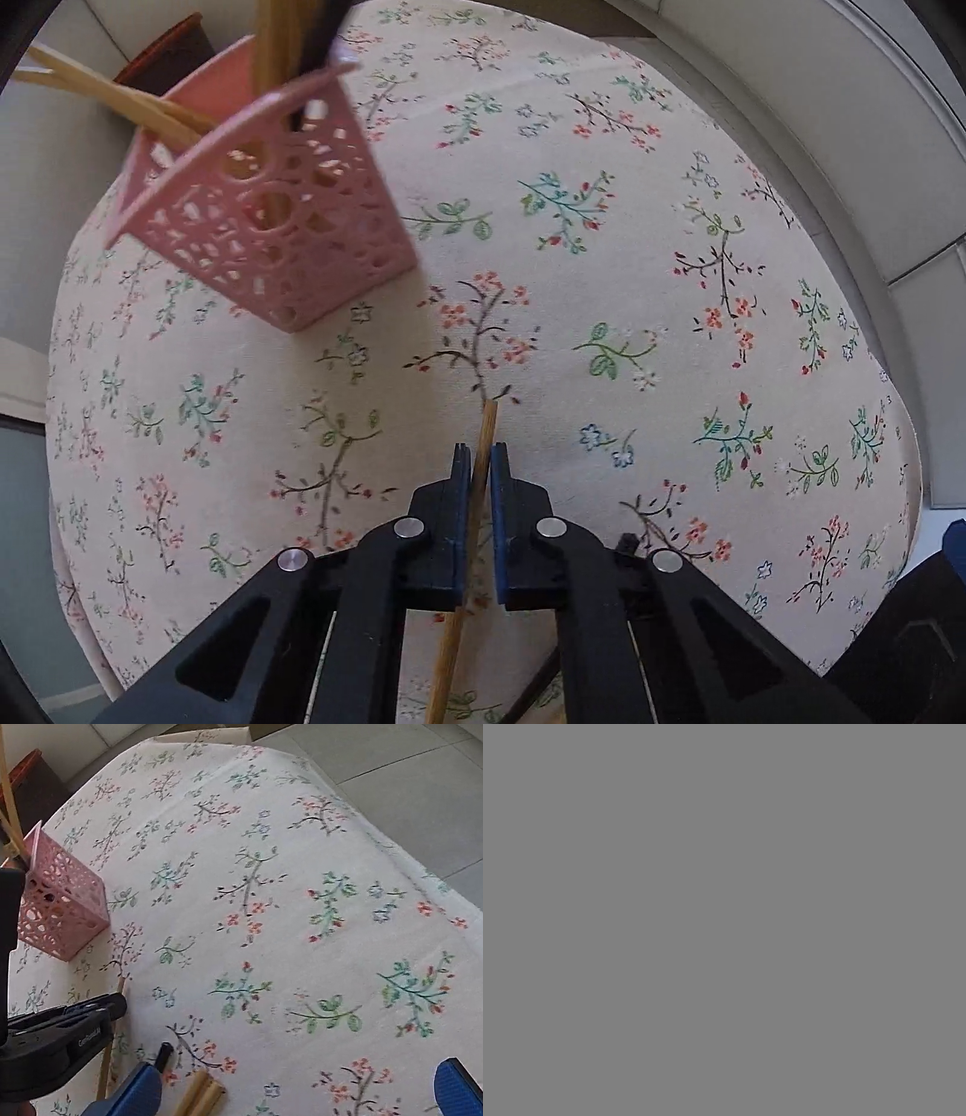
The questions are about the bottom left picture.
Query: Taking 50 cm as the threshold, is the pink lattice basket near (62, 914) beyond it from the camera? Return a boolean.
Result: False
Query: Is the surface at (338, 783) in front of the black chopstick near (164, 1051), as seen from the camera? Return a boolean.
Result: False
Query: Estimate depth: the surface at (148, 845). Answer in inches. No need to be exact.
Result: Approx. 13 in.
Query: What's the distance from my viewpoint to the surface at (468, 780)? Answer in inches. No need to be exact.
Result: Approx. 21 in.
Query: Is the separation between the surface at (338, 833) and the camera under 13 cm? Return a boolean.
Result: False
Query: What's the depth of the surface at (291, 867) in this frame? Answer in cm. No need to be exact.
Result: Approx. 25 cm.
